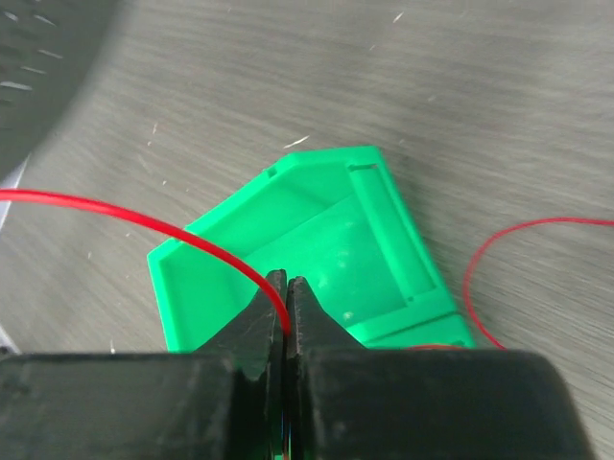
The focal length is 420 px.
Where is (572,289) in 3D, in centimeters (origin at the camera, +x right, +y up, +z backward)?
(15.3, -3.5, -24.2)

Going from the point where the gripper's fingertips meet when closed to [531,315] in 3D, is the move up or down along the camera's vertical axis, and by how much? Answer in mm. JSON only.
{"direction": "down", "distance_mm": 31}

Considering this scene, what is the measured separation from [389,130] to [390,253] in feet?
0.36

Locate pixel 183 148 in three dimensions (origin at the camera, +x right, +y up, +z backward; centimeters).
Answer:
(-12.6, 8.4, -42.1)

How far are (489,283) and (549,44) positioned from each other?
157 mm

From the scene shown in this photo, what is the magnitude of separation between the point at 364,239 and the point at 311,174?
68 mm

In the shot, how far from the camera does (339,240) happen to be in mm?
317

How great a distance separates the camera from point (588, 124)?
250 millimetres

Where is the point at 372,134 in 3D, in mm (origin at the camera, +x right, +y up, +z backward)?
(50, 73, -319)

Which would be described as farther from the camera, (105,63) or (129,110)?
(105,63)

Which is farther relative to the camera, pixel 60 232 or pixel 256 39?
pixel 60 232

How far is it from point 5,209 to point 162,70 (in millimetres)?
397

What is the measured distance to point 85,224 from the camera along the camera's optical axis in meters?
0.49

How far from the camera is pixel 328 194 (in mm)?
304

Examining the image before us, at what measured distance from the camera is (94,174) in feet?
1.61

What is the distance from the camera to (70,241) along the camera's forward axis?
0.50 m

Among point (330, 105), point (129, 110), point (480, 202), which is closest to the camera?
point (480, 202)

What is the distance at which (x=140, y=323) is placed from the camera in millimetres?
415

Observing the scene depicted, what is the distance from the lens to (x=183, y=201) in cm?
41.0

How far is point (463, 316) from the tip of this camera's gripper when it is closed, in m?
0.16

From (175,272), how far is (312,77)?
198 millimetres

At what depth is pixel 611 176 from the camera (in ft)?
0.79

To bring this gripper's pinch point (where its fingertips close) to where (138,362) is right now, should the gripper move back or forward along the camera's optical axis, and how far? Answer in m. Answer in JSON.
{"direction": "back", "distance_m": 0.115}

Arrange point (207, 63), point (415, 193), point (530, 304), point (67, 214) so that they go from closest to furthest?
point (530, 304)
point (415, 193)
point (207, 63)
point (67, 214)

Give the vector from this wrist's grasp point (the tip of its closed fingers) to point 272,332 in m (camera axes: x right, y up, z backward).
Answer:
(0.000, -0.003, 0.057)

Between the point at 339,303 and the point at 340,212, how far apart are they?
69 millimetres

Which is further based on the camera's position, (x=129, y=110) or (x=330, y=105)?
(x=129, y=110)
